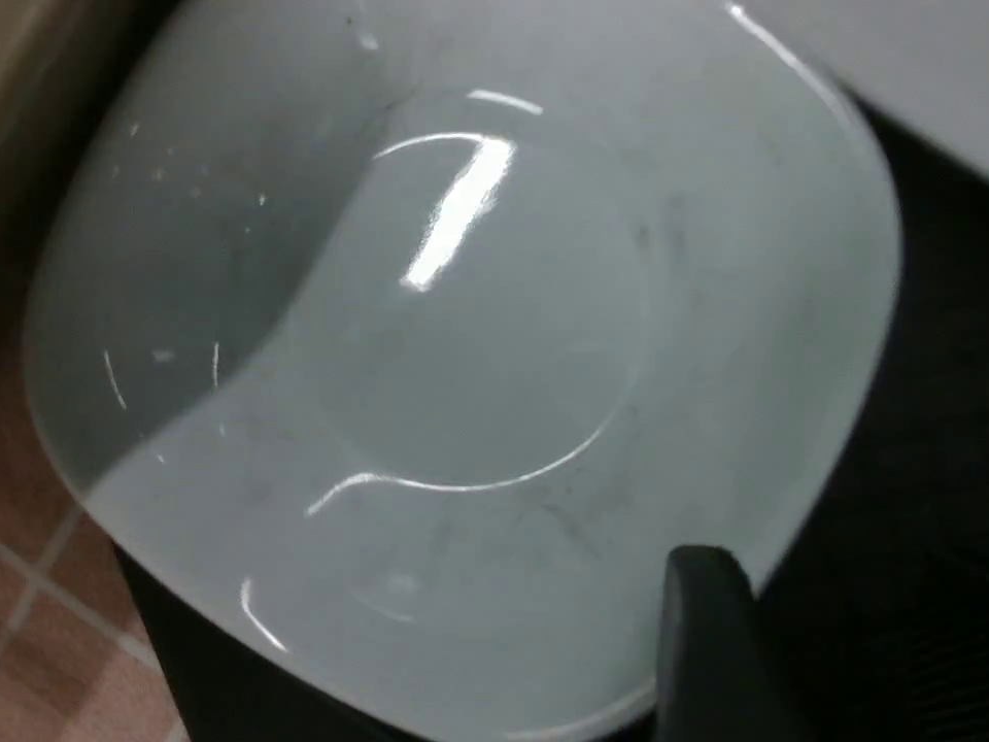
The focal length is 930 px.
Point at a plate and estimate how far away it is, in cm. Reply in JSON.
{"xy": [468, 281], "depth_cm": 16.4}
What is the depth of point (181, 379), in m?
0.165
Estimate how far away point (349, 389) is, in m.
0.168
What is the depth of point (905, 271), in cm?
16.2
